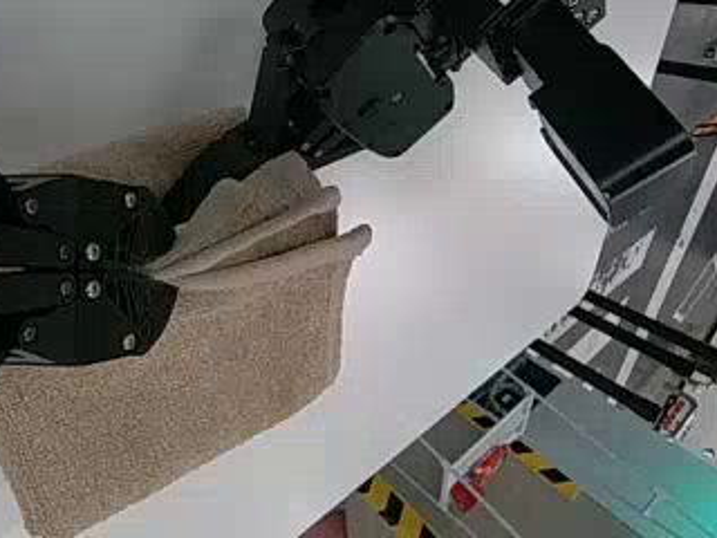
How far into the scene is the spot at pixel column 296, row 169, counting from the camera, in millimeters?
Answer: 250 mm
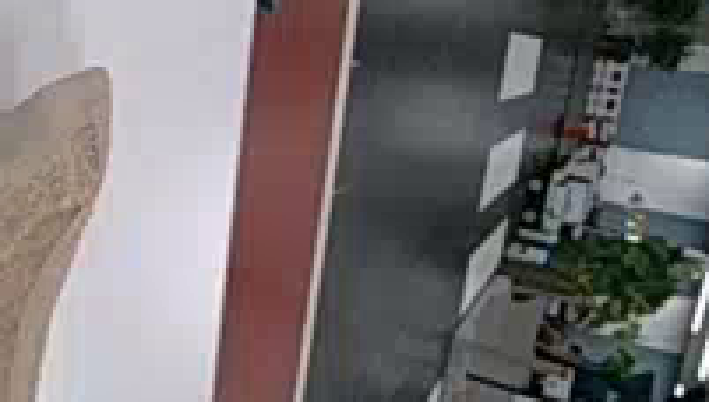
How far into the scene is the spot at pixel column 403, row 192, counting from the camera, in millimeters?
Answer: 4338 mm
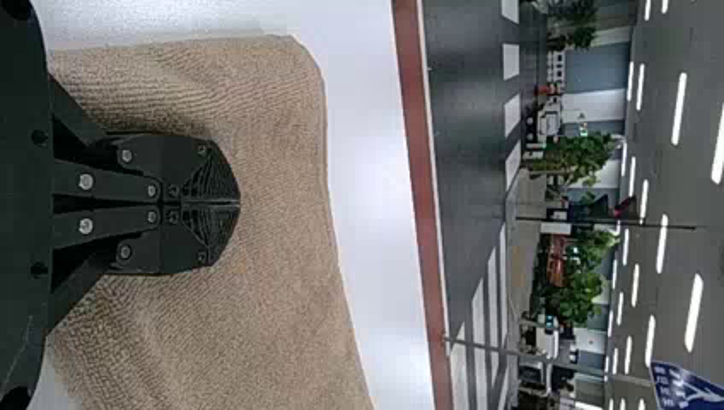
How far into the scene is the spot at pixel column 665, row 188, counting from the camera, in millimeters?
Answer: 7286 mm
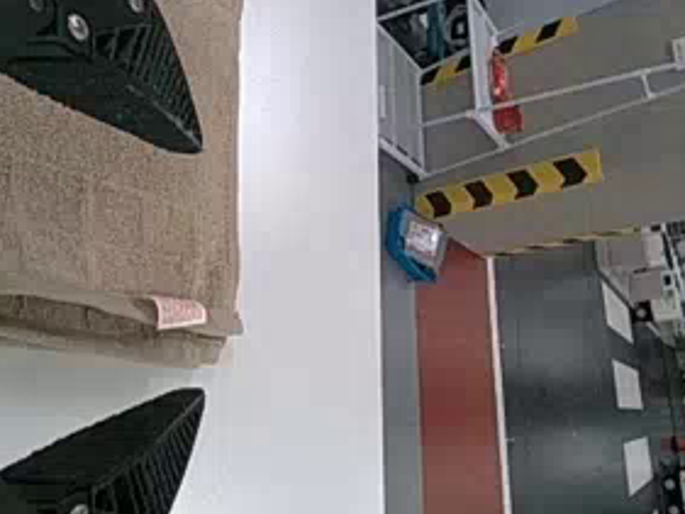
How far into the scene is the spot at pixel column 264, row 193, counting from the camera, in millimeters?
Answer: 391 mm
